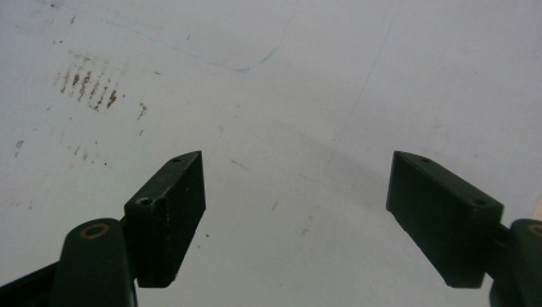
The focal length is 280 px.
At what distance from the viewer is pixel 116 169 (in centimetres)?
22.9

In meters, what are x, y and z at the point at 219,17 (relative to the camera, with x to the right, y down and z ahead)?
(-0.042, -0.111, 0.226)

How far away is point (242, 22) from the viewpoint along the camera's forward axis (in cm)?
22.1

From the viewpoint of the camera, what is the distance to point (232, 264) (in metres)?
0.199

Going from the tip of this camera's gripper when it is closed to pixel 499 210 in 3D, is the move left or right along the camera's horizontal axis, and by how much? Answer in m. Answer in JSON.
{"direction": "right", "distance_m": 0.045}

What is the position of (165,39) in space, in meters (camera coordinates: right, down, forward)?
(-0.089, -0.097, 0.235)

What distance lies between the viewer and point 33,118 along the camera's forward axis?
0.255 meters

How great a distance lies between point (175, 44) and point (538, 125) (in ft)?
0.859

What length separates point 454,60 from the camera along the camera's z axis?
183mm

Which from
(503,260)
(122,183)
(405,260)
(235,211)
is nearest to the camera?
(503,260)

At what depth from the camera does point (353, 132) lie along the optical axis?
0.192 metres

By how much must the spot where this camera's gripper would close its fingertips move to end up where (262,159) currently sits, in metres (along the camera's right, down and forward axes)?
(-0.015, -0.002, 0.091)

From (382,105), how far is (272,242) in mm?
121

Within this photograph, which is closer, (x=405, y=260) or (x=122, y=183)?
(x=405, y=260)

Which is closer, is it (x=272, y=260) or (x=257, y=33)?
(x=272, y=260)

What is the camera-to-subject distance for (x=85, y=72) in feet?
0.817

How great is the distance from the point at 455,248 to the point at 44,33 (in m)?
0.357

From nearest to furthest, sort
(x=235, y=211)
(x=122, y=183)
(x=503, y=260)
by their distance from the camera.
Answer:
(x=503, y=260)
(x=235, y=211)
(x=122, y=183)

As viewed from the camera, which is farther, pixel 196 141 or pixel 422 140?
pixel 196 141

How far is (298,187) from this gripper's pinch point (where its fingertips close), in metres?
0.085

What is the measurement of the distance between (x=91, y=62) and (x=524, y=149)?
336mm

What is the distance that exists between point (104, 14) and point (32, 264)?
0.228 meters

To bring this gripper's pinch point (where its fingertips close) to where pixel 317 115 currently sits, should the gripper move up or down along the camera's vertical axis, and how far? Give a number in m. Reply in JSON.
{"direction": "up", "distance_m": 0.033}

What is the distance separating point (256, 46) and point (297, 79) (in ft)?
0.142

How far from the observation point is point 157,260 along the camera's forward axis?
0.071 m

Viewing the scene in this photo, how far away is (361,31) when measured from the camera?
0.199 meters

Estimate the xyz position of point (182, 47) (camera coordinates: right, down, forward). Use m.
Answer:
(-0.073, -0.087, 0.230)
